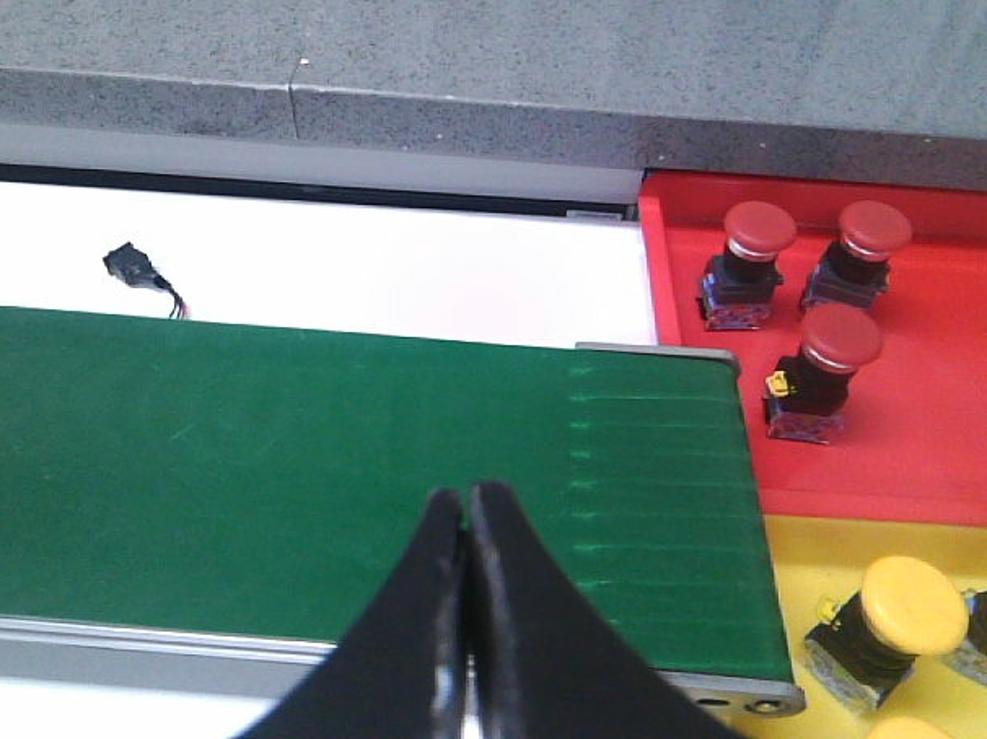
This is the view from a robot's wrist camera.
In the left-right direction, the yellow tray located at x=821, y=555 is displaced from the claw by 16.8cm to the right.
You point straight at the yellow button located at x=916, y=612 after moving 16.5cm to the right and 13.3cm down.
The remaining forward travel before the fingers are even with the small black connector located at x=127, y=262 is 37.9cm.
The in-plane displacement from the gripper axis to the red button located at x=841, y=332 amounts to 17.8cm to the right and 6.7cm down.
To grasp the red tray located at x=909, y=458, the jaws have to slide right.
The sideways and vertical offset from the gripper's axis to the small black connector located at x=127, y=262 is 21.1cm to the left and 6.5cm down.
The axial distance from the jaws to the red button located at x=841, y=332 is 26.8cm.
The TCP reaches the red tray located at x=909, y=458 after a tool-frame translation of 23.4cm to the right, 14.5cm down and 28.5cm forward.
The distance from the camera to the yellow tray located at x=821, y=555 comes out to 38.7cm.
